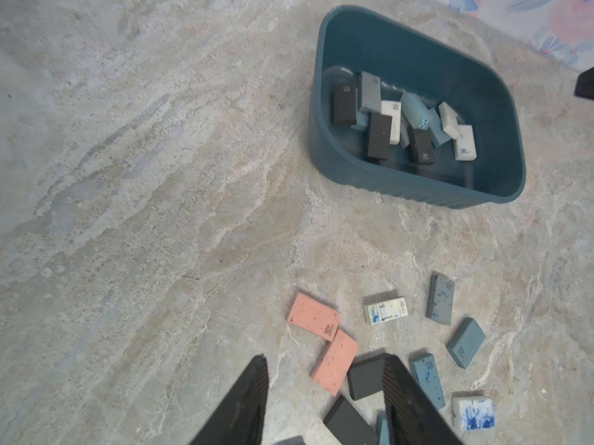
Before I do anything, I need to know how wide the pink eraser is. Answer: Around 25 millimeters, I'd say.
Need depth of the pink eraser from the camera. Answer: I'd say 219 millimeters.
